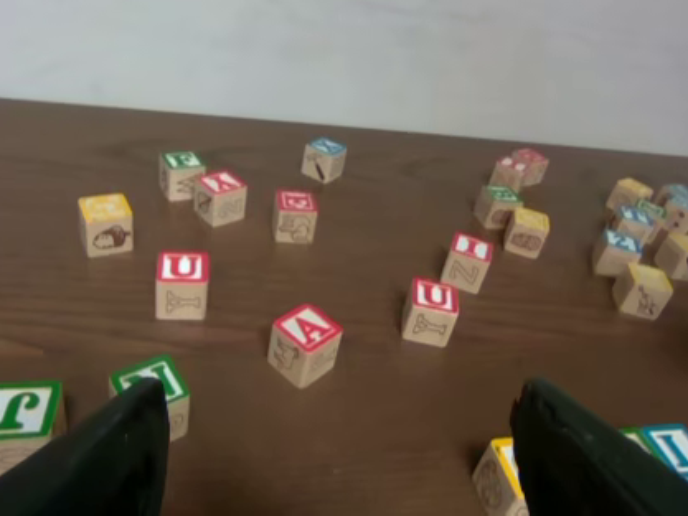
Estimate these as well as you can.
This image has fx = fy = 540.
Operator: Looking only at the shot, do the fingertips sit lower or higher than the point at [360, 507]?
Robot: higher
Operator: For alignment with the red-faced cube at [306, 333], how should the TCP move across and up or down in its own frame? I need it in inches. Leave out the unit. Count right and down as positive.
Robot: (-0.7, 4.6)
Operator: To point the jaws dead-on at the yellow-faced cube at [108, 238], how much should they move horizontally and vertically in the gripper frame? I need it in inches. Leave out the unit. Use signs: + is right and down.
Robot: (-6.1, 3.9)
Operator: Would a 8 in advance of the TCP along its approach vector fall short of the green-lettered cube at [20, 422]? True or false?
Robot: false
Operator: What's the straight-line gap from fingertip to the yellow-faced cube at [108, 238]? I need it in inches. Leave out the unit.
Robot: 12.2
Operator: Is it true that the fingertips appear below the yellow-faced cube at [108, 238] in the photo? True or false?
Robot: true
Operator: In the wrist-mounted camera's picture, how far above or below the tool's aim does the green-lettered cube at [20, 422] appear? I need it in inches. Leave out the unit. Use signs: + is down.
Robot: 4.1
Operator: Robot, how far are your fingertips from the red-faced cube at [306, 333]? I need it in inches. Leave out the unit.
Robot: 8.1
